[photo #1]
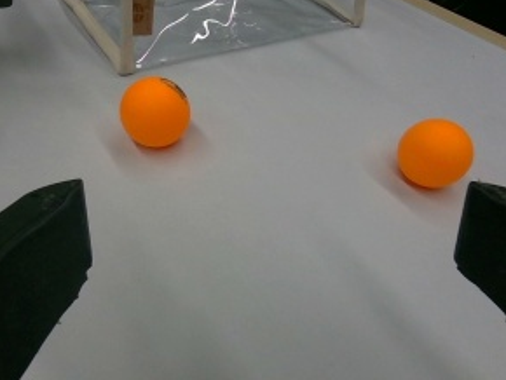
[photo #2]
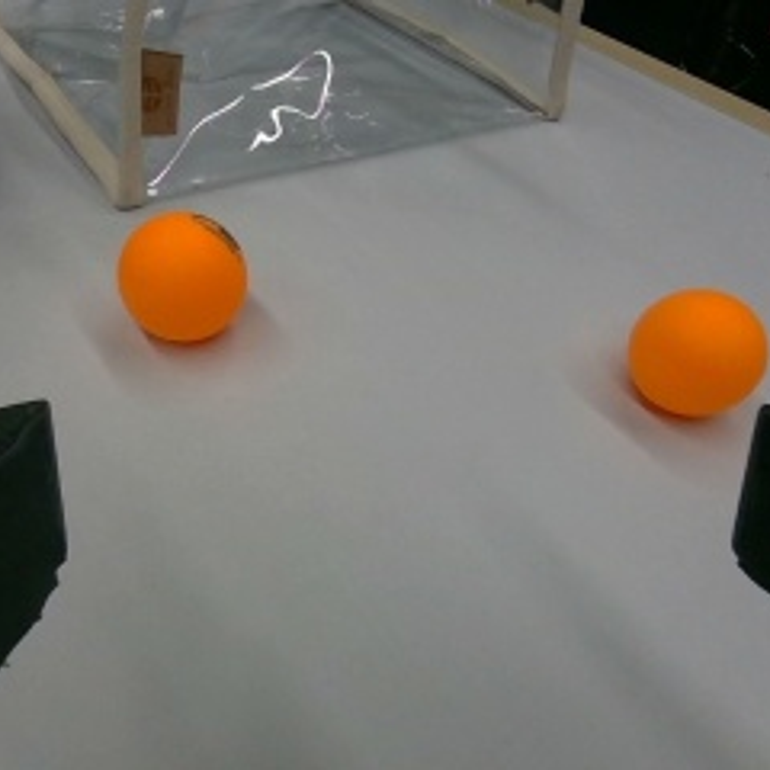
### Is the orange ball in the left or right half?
left

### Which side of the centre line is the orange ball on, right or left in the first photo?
left

